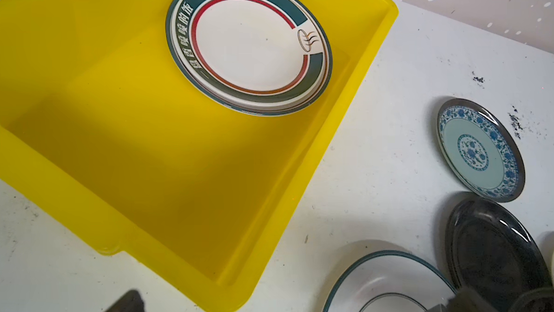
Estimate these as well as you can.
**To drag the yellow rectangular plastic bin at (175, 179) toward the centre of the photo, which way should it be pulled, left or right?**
right

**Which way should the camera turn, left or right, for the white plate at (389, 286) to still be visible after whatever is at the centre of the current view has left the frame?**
right

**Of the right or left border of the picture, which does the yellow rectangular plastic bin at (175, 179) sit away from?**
right

